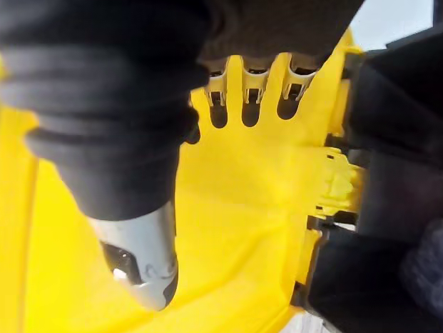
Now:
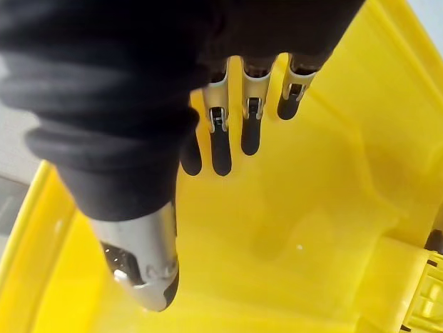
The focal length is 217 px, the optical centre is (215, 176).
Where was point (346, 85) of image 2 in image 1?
hidden
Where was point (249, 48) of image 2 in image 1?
on the gripper
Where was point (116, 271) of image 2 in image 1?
on the gripper
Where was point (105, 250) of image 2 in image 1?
on the gripper
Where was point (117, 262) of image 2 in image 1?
on the gripper
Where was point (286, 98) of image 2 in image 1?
on the gripper
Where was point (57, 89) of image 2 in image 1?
on the gripper
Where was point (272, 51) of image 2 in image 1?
on the gripper
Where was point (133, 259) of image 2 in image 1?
on the gripper
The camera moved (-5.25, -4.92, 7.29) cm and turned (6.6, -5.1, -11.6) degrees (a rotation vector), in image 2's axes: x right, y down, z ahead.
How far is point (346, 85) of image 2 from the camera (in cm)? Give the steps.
Match in image 1: hidden, so can't triangulate
Depth ≈ 20.7 cm
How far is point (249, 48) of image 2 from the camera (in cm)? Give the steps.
Match in image 1: it moves with the camera, so can't triangulate
Depth ≈ 6.6 cm
